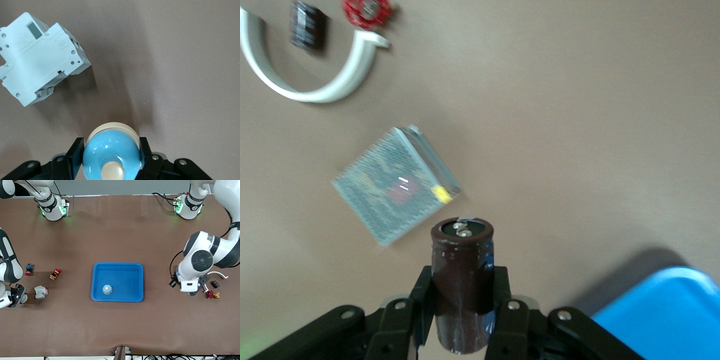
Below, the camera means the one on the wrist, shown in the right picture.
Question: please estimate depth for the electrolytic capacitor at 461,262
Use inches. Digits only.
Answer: 5.2

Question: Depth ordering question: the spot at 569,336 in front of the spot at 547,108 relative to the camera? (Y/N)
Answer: Y

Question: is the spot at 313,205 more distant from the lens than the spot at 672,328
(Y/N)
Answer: Y

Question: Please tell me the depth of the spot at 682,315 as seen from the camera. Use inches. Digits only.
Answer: 13.5

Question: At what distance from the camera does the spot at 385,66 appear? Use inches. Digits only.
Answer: 13.8

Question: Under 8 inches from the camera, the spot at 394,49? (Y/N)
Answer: N

